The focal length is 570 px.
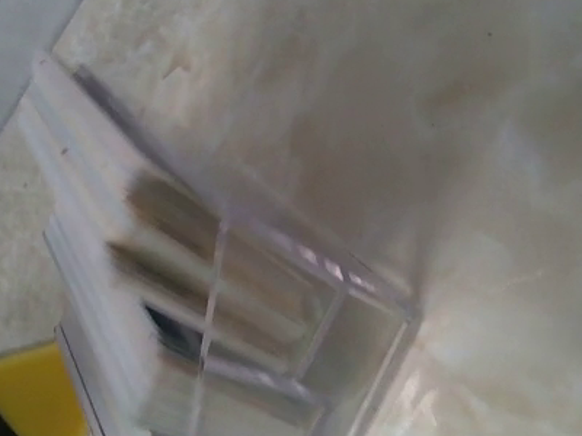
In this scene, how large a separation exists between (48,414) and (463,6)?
212 mm

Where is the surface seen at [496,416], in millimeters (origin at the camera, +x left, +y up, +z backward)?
(-46, -44, -124)

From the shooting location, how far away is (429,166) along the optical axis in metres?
0.146

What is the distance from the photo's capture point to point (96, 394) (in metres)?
0.156

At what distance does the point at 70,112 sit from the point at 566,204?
0.111m

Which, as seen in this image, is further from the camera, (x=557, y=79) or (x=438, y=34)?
(x=438, y=34)

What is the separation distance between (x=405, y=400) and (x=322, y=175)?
73 mm

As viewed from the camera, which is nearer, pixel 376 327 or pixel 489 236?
pixel 489 236

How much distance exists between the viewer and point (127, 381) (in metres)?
0.120

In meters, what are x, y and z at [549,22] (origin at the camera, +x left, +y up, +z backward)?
(-0.056, 0.042, -0.124)

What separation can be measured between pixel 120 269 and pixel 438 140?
84mm

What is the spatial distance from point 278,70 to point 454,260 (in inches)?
3.96

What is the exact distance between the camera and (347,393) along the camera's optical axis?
16.1cm

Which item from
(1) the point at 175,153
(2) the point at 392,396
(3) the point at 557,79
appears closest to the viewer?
(3) the point at 557,79

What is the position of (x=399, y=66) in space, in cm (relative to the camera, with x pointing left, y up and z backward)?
(-3.0, 4.1, -15.8)

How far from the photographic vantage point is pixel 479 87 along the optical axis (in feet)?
0.450

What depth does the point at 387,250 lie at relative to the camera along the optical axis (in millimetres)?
155

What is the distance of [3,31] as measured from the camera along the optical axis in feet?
1.547

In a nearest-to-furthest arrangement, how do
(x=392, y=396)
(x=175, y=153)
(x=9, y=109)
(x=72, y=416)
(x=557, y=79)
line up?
(x=557, y=79)
(x=392, y=396)
(x=72, y=416)
(x=175, y=153)
(x=9, y=109)

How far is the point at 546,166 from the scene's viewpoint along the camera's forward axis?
0.398 ft

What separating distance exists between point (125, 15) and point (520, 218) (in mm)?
275

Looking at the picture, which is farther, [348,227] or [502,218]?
[348,227]

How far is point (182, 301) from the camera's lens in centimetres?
11.6
